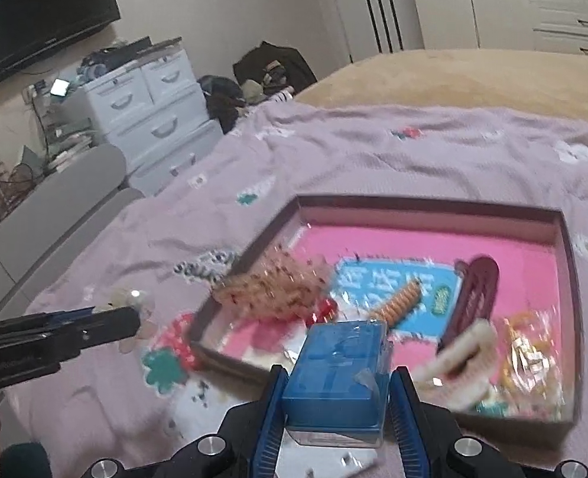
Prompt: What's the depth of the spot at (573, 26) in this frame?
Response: 1554 millimeters

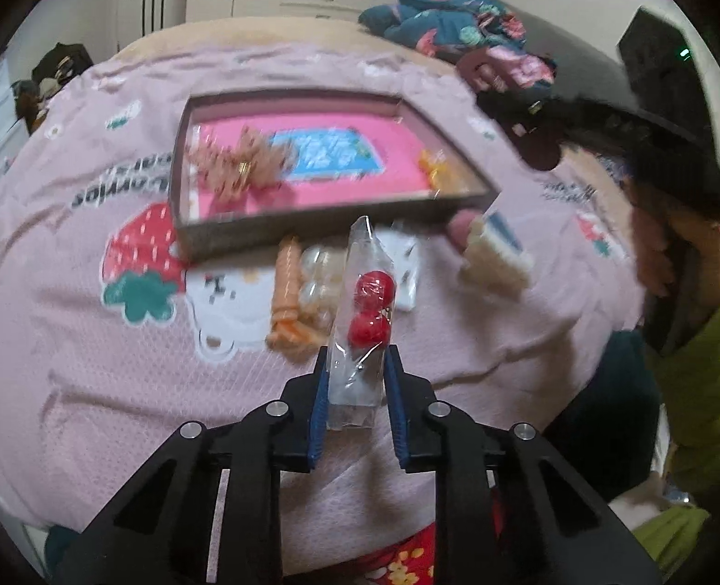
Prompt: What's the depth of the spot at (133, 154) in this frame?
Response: 201 millimeters

